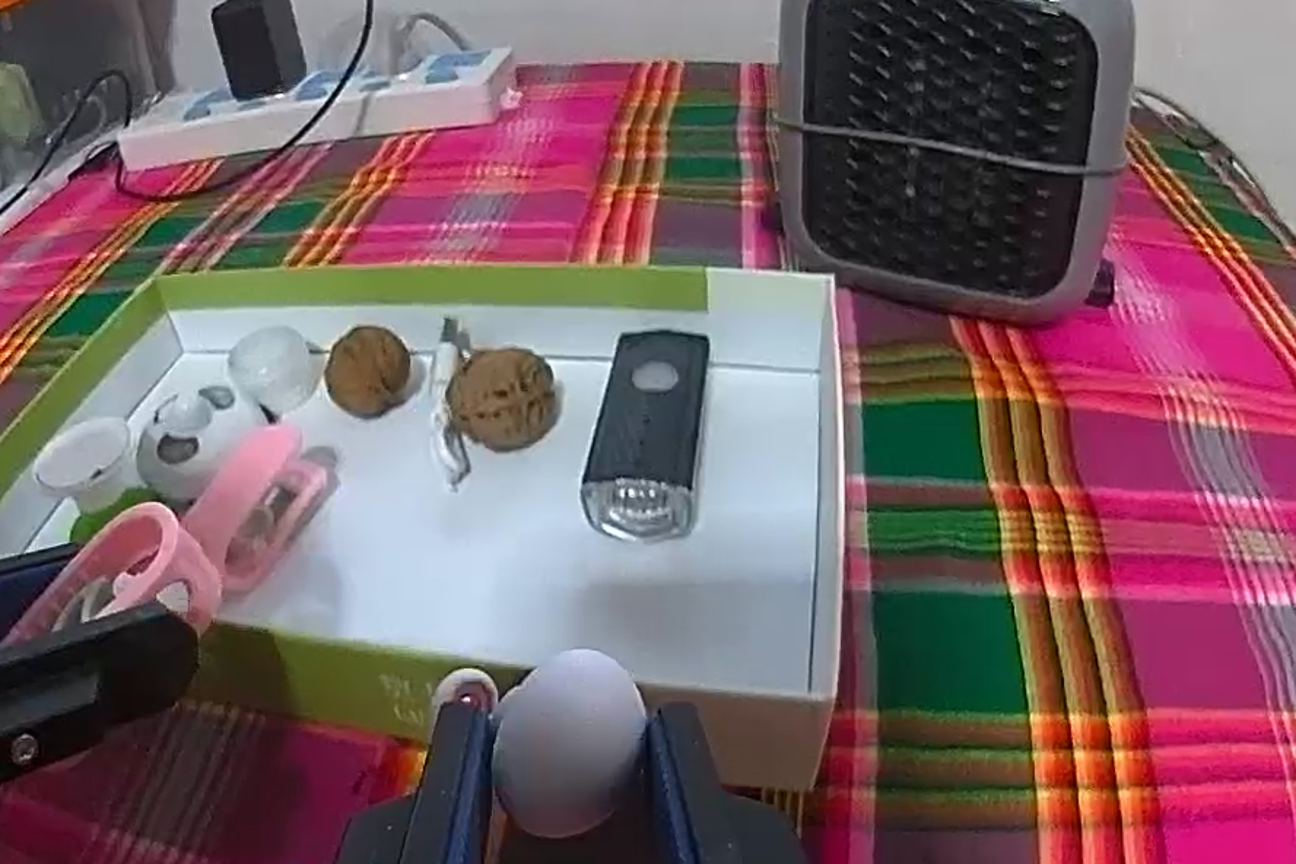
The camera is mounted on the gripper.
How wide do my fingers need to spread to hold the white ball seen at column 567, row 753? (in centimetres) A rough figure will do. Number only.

2

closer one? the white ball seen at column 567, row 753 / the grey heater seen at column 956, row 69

white ball

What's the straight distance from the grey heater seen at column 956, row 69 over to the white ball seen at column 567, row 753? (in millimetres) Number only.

232

